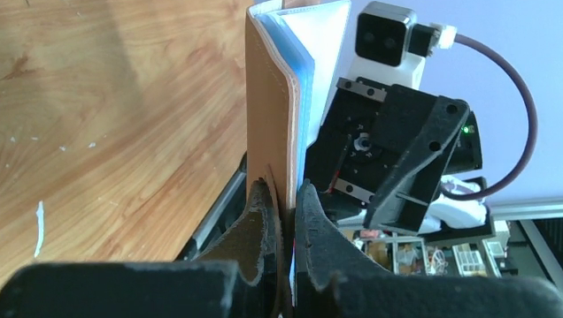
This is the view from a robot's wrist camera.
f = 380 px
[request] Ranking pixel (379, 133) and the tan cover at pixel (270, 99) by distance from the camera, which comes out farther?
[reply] Looks like pixel (379, 133).
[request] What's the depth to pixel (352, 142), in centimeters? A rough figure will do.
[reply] Roughly 31 cm from the viewpoint.
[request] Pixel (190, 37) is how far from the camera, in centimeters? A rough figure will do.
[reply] Pixel (190, 37) sits about 45 cm away.
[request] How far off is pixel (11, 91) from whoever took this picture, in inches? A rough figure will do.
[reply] 9 in, roughly.
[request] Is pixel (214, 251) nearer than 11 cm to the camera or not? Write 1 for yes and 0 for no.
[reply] 1
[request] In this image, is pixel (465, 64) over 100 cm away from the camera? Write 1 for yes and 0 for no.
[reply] 0
